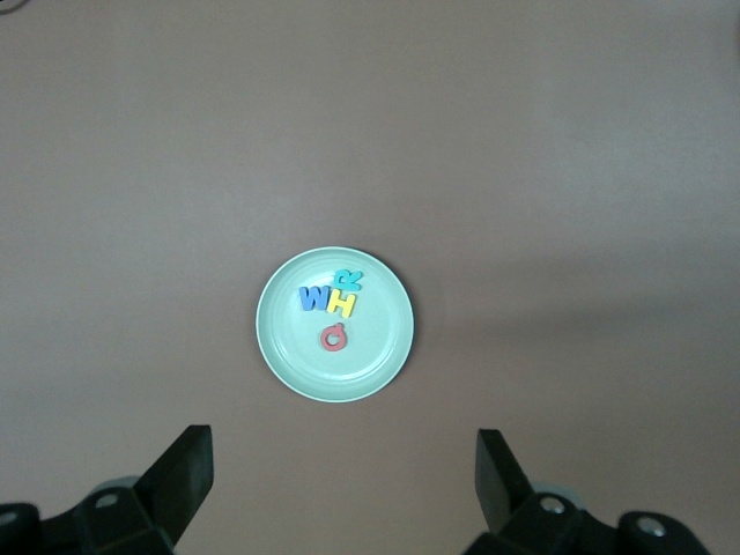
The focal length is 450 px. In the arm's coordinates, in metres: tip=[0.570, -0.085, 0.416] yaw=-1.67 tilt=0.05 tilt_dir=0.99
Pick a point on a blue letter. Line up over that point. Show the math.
Blue letter: pixel (313, 300)
Going straight down, the gripper lands at: (380, 308)
Offset right in the image ≈ -0.087 m
Offset up in the image ≈ 0.013 m
Image right, in the arm's axes = (cos(yaw), sin(yaw)) = (cos(-1.67), sin(-1.67)) = (-0.099, -0.995)
Image up, in the arm's axes = (-sin(yaw), cos(yaw)) = (0.995, -0.099)
Move = offset right × image right + offset up × image up = -0.087 × (-0.099, -0.995) + 0.013 × (0.995, -0.099) = (0.022, 0.085) m
Target = tip + move = (0.570, -0.085) + (0.022, 0.085) = (0.592, 0.000) m
Length of the move = √(0.022² + 0.085²) = 0.088 m
Lined up to begin with (within 0.02 m)? 0.088 ≥ 0.02, so no
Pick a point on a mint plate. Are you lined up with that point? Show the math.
Mint plate: pixel (375, 362)
Going straight down, the gripper lands at: (380, 308)
Offset right in the image ≈ -0.009 m
Offset up in the image ≈ -0.070 m
Image right, in the arm's axes = (cos(yaw), sin(yaw)) = (cos(-1.67), sin(-1.67)) = (-0.099, -0.995)
Image up, in the arm's axes = (-sin(yaw), cos(yaw)) = (0.995, -0.099)
Move = offset right × image right + offset up × image up = -0.009 × (-0.099, -0.995) + (-0.070) × (0.995, -0.099) = (-0.069, 0.016) m
Target = tip + move = (0.570, -0.085) + (-0.069, 0.016) = (0.501, -0.069) m
Length of the move = √((-0.069)² + 0.016²) = 0.071 m
Lined up (within 0.02 m)? 0.071 ≥ 0.02, so no
